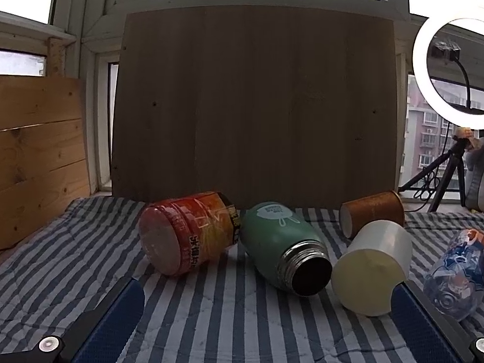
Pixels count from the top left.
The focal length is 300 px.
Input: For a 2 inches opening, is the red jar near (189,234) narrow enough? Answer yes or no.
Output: no
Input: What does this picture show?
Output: Several containers, including a green flask and a red-wrapped jar, lie on their sides on a striped cloth in front of a wooden board.
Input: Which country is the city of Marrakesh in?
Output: Morocco
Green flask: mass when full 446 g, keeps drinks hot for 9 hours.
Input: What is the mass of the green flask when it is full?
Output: The green flask has a mass of 446 g when full.
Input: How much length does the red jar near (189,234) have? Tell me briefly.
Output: 4.5 inches, roughly.
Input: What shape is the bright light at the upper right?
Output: A ring
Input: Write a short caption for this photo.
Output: Assorted containers lying on a striped cloth by the windows.
